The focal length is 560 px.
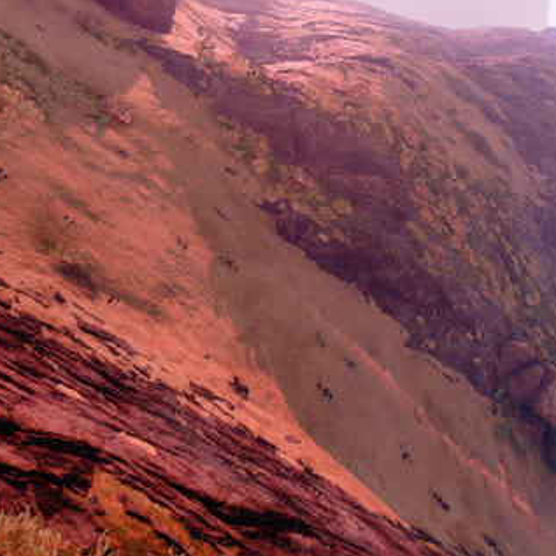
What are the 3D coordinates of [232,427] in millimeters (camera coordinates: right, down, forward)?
(-987, 2870, 12210)

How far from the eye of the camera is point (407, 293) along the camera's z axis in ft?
88.4

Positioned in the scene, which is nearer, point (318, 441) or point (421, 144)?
point (318, 441)

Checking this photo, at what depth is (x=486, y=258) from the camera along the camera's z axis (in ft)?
108

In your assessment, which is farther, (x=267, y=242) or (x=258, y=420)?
(x=267, y=242)

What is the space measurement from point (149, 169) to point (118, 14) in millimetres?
13349

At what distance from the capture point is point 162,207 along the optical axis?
59.5 feet

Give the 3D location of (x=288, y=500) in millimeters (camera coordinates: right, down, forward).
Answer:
(97, 3094, 9025)

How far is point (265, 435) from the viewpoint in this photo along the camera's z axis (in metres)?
13.7

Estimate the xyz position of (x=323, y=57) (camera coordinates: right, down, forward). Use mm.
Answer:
(3686, -17958, 43166)

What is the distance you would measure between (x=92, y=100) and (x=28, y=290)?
1117cm

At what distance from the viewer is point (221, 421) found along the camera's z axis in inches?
472

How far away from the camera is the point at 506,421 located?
2791 centimetres

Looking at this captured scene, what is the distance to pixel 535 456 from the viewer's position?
28717 millimetres

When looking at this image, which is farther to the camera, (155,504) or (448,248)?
(448,248)

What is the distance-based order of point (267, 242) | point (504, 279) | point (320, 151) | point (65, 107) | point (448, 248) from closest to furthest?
point (65, 107), point (267, 242), point (320, 151), point (448, 248), point (504, 279)

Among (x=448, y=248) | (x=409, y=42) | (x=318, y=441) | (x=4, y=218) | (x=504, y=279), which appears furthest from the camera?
(x=409, y=42)

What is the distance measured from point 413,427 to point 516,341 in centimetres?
1231

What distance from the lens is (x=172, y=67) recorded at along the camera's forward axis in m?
25.7

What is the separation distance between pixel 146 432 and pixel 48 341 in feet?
8.85

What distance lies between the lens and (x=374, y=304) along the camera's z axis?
26.1m

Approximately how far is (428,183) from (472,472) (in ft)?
50.7

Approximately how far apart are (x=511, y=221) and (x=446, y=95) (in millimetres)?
12508
